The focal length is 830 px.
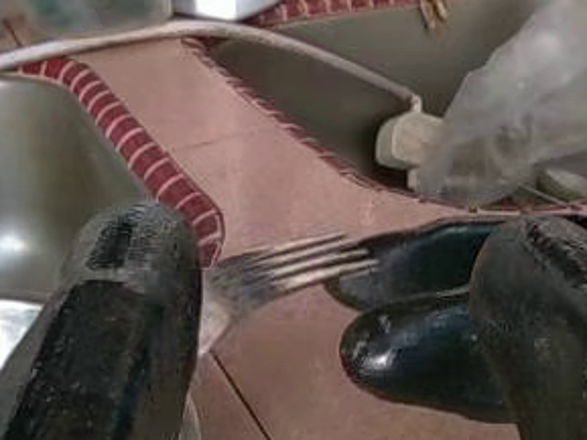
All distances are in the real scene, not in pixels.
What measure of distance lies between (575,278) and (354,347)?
10.6cm

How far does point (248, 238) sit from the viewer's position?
329mm

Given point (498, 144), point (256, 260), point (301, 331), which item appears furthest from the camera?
point (498, 144)

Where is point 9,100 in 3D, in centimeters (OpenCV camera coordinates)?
(-18.3, -7.7, 51.7)

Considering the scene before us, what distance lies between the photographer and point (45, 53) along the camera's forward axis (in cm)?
51.4

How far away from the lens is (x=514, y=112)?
0.63 meters

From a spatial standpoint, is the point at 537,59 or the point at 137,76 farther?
the point at 537,59

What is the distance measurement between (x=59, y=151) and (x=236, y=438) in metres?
0.32

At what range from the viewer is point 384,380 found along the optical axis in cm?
18.5

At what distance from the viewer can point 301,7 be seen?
62.3 cm

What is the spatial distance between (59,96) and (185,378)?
17.31 inches

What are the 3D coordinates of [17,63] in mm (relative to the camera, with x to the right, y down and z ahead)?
(-177, -100, 513)

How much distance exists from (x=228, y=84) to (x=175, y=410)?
0.40 meters

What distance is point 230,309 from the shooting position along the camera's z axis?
0.20 m

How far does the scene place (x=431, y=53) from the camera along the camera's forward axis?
68.9 cm

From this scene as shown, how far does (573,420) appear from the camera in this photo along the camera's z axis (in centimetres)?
7.7

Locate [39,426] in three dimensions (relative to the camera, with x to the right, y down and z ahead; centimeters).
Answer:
(-1.9, 1.5, 6.1)

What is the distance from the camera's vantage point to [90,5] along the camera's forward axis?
0.51 metres

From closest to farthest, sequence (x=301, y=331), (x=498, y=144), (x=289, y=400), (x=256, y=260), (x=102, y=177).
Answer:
(x=256, y=260) → (x=289, y=400) → (x=301, y=331) → (x=102, y=177) → (x=498, y=144)

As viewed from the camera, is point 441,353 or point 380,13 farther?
point 380,13

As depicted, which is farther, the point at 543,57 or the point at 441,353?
the point at 543,57
